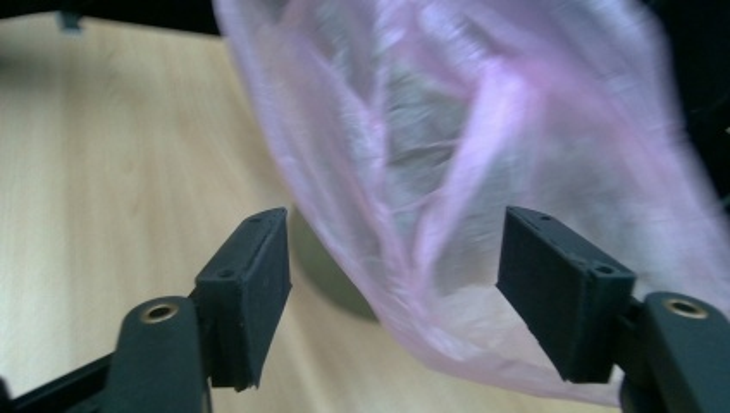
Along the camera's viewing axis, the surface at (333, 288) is 29.8 centimetres out.
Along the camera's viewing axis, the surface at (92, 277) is 24.7 centimetres out.
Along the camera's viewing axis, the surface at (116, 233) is 27.5 centimetres out.
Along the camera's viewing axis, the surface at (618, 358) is 6.9 centimetres out.
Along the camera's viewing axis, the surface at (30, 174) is 28.4 centimetres out.
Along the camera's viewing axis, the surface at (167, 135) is 36.4 centimetres out.
